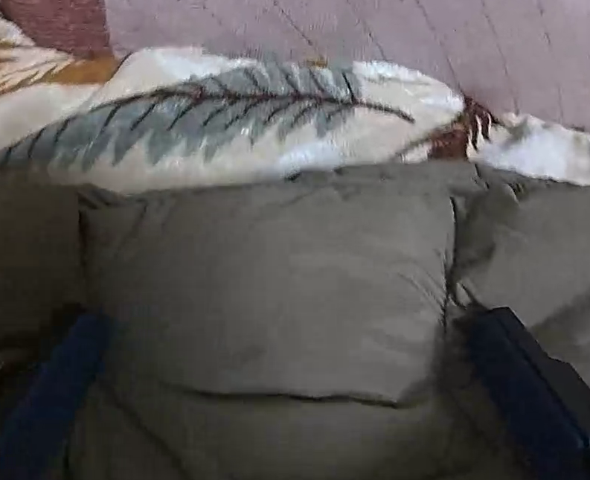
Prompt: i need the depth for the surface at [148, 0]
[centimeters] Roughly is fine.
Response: It's 21 centimeters away.

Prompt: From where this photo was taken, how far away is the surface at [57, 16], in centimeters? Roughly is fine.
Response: Roughly 21 centimeters from the viewpoint.

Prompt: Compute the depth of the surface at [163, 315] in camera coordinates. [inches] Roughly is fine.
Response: Roughly 5 inches from the viewpoint.

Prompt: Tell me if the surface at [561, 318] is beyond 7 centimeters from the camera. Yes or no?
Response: Yes.

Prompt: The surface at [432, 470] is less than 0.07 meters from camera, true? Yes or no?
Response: No.

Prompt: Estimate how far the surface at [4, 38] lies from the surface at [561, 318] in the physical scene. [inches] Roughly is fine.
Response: I'd say 12 inches.

